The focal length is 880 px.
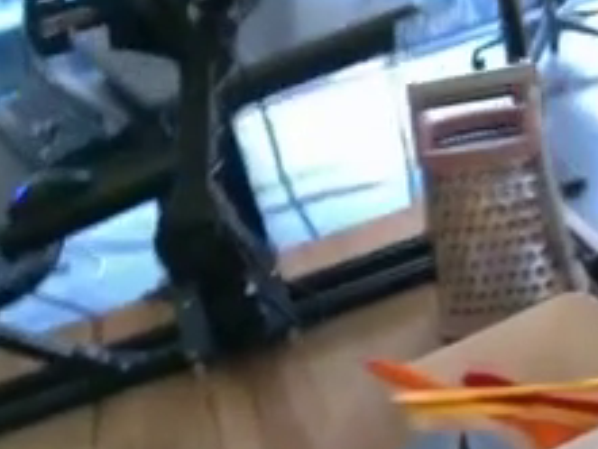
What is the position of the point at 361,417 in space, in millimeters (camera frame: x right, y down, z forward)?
(60, 181, 807)

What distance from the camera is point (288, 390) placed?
87.6 centimetres

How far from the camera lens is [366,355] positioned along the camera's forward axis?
89.0 cm

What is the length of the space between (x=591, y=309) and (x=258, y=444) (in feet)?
1.084

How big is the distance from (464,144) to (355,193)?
2224 millimetres

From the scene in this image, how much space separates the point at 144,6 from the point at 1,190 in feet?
2.542

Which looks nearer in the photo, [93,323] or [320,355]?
[320,355]

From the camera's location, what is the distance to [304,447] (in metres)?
0.795

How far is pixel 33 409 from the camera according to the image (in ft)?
3.131

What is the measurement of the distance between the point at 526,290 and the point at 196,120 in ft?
1.209

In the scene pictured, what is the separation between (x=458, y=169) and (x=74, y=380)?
488 millimetres

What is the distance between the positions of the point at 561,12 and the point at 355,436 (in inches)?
143.91

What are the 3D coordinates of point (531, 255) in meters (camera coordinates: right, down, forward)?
(0.219, 0.029, 0.805)

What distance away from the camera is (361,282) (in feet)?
3.264

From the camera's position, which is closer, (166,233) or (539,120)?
(539,120)

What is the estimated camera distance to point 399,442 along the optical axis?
2.511 ft

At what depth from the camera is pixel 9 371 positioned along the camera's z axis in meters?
1.031

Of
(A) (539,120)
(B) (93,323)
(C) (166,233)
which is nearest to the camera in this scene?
(A) (539,120)

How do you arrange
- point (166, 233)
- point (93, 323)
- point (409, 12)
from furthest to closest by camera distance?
point (409, 12) > point (93, 323) > point (166, 233)

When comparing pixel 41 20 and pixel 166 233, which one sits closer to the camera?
pixel 41 20

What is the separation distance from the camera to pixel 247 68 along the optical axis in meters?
1.358

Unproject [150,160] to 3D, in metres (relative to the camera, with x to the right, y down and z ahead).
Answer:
(-0.216, -0.091, 1.346)

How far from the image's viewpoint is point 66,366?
938mm
